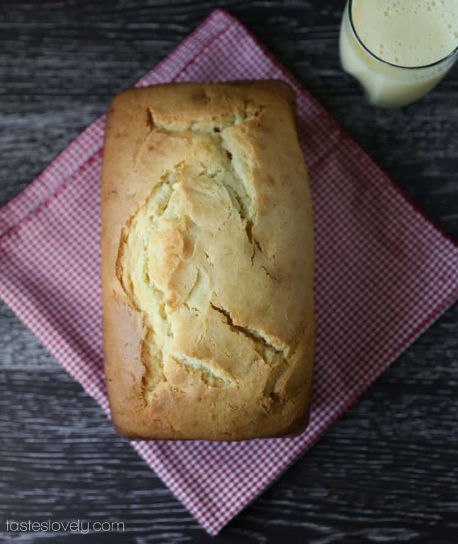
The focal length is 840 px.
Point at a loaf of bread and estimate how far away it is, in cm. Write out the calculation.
Location: (206, 263)
Edges: (201, 85), (211, 439)
Size in pixels = sqrt((211 - 201)^2 + (439 - 85)^2) = 354 px
Physical size: about 21.5 cm
Depth = focal length * physical size / size in pixels = 840 * 21.5 / 354 = 51.0 cm
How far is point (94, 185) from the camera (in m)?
0.600
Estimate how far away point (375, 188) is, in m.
0.595
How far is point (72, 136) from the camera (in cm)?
61.2
